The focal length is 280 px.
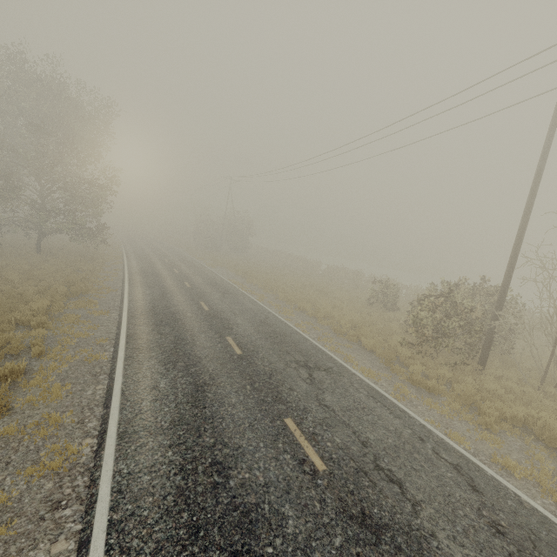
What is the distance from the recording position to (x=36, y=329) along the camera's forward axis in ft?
29.8

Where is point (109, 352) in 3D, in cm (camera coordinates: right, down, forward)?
(-553, 240, 910)

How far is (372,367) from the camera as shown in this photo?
10625 mm

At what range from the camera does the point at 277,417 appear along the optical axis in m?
6.62

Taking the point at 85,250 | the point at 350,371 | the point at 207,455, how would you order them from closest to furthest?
the point at 207,455 → the point at 350,371 → the point at 85,250

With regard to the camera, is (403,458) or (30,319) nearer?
(403,458)

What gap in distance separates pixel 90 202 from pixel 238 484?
23.7 m

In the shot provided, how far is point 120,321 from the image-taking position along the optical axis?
11.5 meters

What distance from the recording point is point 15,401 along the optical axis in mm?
6410

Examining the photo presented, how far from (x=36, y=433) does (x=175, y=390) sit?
274cm

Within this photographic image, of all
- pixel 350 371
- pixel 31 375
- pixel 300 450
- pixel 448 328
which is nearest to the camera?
pixel 300 450

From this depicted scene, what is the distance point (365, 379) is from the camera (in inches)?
365

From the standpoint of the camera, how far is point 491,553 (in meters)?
4.21

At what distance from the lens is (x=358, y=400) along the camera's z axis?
786cm

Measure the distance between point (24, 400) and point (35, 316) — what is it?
5.94 m

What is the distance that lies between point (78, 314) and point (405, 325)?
16.4 meters

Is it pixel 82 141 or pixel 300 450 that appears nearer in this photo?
pixel 300 450

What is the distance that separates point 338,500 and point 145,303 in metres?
12.3

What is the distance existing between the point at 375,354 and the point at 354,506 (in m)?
7.85

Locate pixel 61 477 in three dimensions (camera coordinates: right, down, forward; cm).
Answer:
(-373, 341, 478)

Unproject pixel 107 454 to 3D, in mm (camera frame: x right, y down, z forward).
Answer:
(-3169, 3265, 5160)

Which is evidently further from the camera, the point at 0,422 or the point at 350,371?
the point at 350,371
